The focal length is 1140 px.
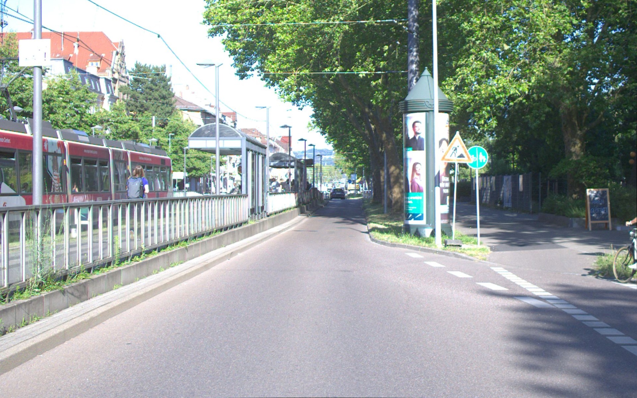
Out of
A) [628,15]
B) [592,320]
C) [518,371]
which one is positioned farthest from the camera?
[628,15]

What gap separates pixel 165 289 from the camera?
17202 millimetres

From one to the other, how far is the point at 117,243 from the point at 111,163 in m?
25.7

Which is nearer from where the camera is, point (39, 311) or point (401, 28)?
point (39, 311)

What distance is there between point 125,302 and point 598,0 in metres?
32.0

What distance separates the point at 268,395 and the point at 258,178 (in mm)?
28394

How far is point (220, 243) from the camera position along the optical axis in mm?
26064

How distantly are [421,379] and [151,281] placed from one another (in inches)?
332

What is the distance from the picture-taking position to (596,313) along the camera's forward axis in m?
15.4

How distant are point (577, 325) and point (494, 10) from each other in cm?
2503

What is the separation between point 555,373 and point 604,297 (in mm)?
8242

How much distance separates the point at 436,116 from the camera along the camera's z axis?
1388 inches

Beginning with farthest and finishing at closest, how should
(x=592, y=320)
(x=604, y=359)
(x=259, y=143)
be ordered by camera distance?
(x=259, y=143) > (x=592, y=320) > (x=604, y=359)

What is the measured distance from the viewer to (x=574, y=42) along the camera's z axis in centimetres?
4443

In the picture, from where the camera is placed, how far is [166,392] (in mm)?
9112

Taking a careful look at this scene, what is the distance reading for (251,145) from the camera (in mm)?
36005

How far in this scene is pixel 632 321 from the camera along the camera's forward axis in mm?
14376

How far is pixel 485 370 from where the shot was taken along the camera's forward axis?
33.9 feet

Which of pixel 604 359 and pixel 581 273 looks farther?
pixel 581 273

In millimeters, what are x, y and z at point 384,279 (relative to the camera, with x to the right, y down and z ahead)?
(1300, 1591, 21650)

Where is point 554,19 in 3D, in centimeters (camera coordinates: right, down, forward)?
(768, -563, 3663)

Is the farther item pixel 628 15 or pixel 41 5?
pixel 628 15

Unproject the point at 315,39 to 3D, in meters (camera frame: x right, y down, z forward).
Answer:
(-0.07, -6.98, 51.29)
